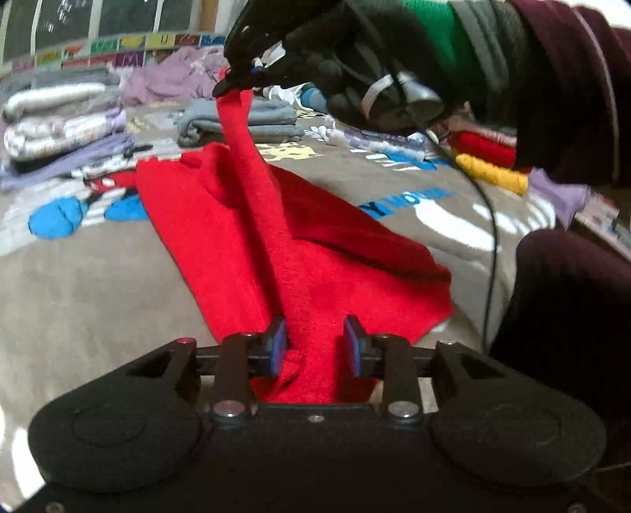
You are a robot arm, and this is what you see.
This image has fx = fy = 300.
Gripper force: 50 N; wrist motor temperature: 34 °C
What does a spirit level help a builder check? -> Whether a surface is level or plumb
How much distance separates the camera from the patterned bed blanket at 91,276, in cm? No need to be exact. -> 16 centimetres
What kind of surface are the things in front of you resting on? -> They are resting on a soft grey blanket with a printed cartoon design.
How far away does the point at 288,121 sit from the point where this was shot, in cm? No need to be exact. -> 52 centimetres
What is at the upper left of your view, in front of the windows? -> It is a stack of folded cloth items.
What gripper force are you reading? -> 50 N
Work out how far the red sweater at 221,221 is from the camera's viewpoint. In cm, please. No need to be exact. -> 23 centimetres
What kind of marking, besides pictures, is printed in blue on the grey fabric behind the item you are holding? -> Letters
